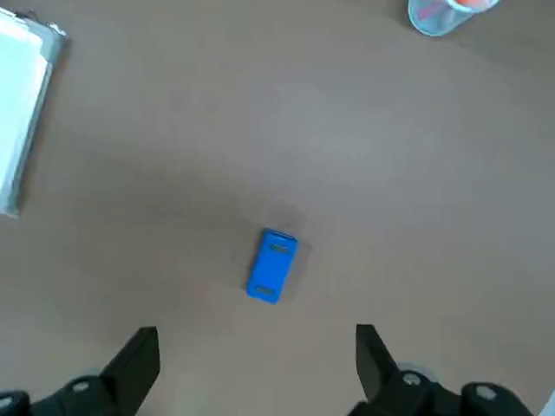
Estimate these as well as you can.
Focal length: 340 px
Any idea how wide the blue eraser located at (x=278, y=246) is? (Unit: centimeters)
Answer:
5.6 centimeters.
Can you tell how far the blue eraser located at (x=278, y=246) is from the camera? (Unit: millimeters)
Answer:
519 millimeters.
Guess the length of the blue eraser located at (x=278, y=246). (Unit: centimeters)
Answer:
11.1 centimeters.
